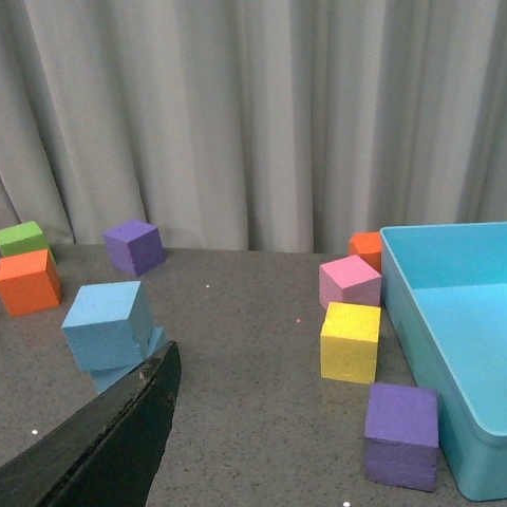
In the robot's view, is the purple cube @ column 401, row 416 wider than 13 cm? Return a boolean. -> false
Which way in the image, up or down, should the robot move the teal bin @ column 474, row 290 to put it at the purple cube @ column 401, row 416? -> down
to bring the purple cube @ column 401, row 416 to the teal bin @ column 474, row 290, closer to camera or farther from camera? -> farther
